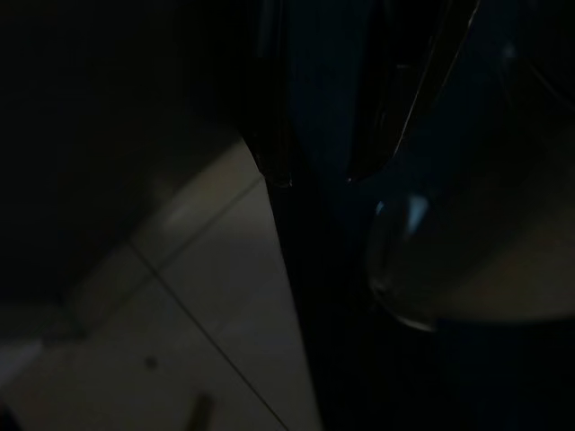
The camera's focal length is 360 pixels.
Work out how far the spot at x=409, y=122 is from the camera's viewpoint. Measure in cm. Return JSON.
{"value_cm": 7.6}
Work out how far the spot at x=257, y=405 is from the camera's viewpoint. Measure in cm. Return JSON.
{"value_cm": 66.3}
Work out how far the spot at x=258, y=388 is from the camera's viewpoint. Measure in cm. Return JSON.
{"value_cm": 66.2}
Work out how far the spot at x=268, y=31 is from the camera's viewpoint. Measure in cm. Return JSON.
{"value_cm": 6.1}
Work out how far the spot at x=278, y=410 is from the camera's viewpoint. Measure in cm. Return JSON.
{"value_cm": 65.1}
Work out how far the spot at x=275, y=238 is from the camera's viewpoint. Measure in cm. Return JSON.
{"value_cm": 72.6}
